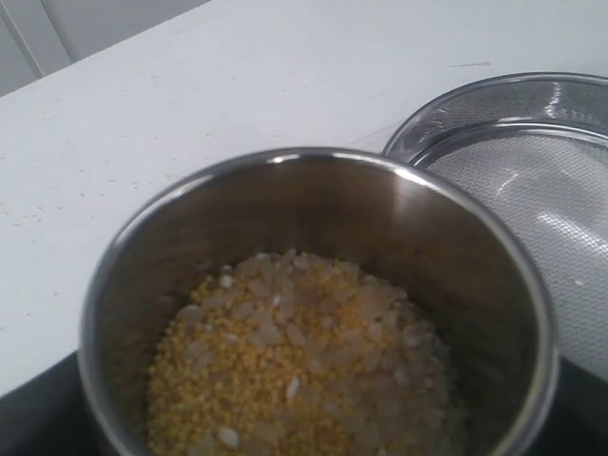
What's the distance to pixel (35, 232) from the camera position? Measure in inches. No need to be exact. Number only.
12
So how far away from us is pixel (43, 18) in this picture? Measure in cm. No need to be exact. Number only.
80
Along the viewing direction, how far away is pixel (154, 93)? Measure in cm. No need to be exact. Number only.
40
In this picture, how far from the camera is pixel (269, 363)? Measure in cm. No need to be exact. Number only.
8
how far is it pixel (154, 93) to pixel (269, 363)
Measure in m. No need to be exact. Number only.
0.36
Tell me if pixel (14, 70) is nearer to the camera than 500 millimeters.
no
